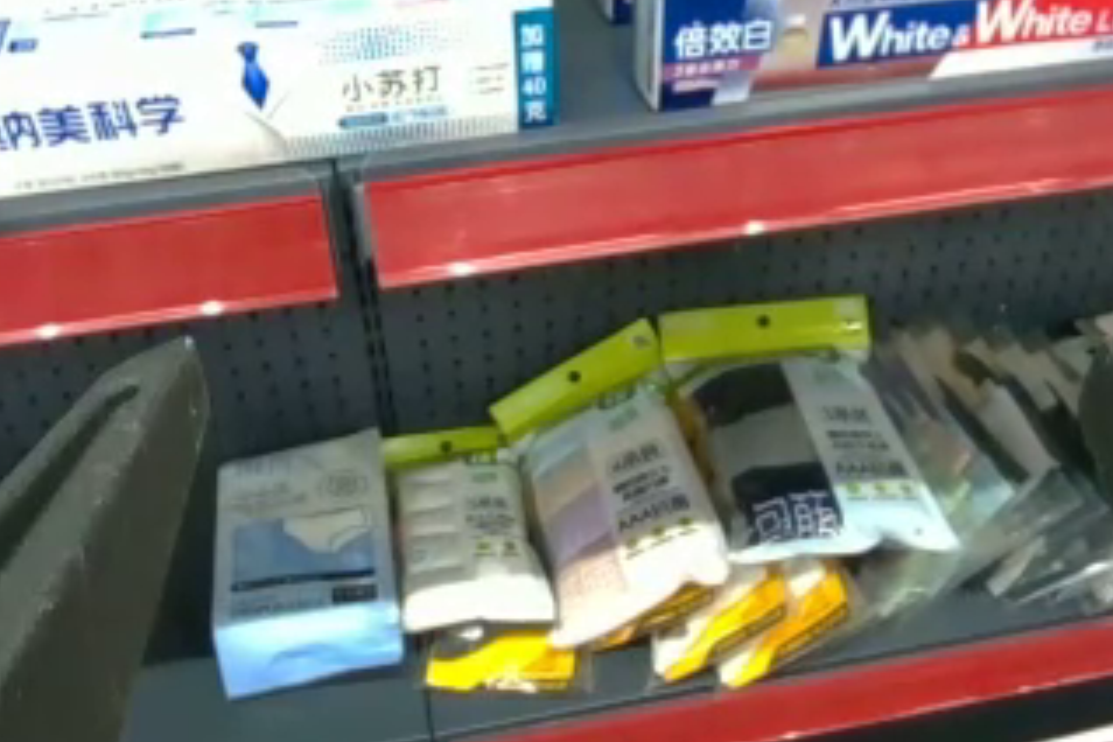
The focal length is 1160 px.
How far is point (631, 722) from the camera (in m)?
0.725
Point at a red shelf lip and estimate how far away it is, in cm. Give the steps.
Location: (509, 215)
Edge pixels: (1018, 101), (1031, 194)
Size in the image = sqrt((1031 - 1018)**2 + (194 - 101)**2) = 94 px
Actual size ~ 3.8 cm
Depth = focal length * actual size / size in the image = 1160 * 3.8 / 94 = 46.9 cm
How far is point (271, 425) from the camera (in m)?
0.856
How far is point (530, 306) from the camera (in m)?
0.839
